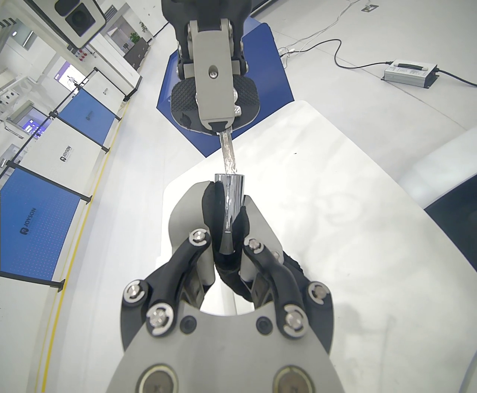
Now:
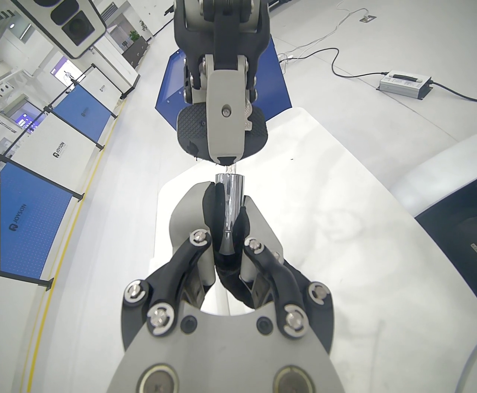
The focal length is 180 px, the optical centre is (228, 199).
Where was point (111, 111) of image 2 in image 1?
[115, 114]
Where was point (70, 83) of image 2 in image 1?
[74, 88]
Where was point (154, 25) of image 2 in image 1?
[154, 26]
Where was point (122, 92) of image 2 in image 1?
[125, 94]
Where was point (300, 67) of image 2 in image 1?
[302, 60]
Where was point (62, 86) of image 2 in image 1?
[66, 91]
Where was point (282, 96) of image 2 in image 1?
[283, 89]
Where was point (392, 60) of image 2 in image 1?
[397, 49]
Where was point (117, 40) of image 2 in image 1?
[118, 42]
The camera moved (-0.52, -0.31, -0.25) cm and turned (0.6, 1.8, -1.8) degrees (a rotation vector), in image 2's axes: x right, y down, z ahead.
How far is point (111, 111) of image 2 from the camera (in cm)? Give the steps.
Match in image 1: (115, 114)
Lens distortion: too large to triangulate
Depth ≈ 468.1 cm
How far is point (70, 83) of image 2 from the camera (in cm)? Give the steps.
Match in image 1: (74, 88)
Lens distortion: too large to triangulate
Depth ≈ 389.5 cm
